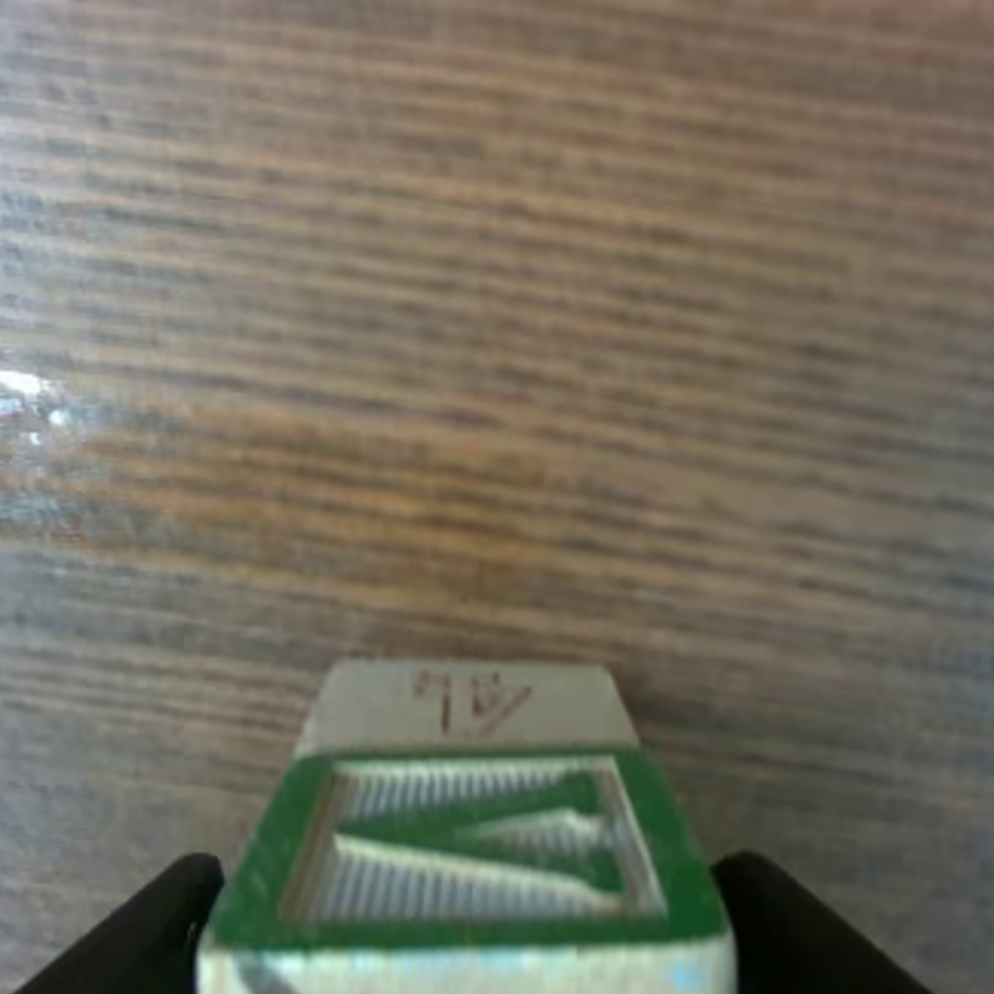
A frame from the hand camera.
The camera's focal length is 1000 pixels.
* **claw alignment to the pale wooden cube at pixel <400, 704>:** 0.7 cm left and 1.5 cm up
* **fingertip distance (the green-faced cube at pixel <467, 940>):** 3.2 cm
